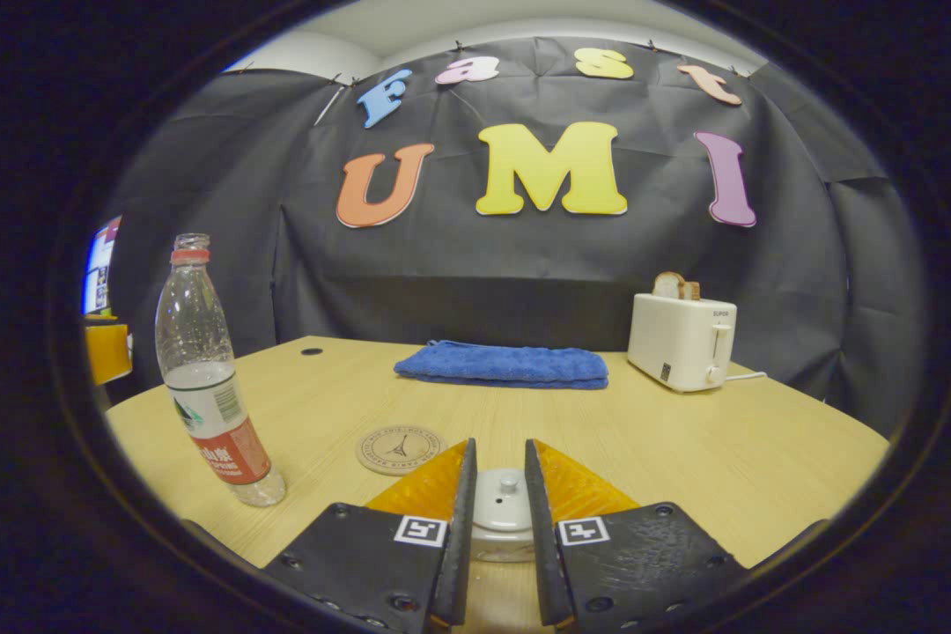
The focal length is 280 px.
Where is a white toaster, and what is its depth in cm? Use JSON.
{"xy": [682, 328], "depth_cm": 38.6}
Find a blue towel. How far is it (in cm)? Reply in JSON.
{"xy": [452, 362], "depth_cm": 48.5}
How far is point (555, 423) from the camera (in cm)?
32.4
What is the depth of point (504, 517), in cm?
8.3
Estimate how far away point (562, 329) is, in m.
0.649
